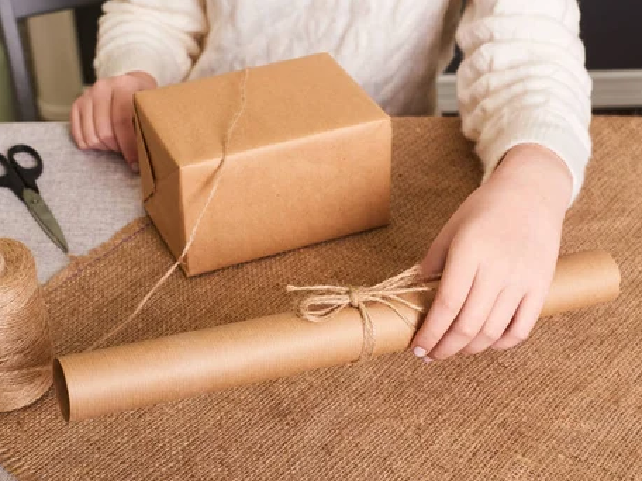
Camera-to-kraft paper roll at pixel (273, 348) range?
A) 108.5 inches B) 66.5 inches C) 40.8 inches
C

Camera-to-scissors at pixel (24, 187) range?
A) 50.4 inches B) 101.4 inches
A

Camera-to-cardboard gift box at pixel (266, 161) range?
A) 22.2 inches B) 44.5 inches
B

Camera-to-string loop at pixel (359, 301) range?
A) 41.6 inches B) 11.2 inches C) 80.1 inches D) 21.6 inches
A

How long is the kraft paper roll at pixel (273, 348) from one end to the other?
A) 16.9 inches B) 29.0 inches C) 9.8 inches D) 49.8 inches
A

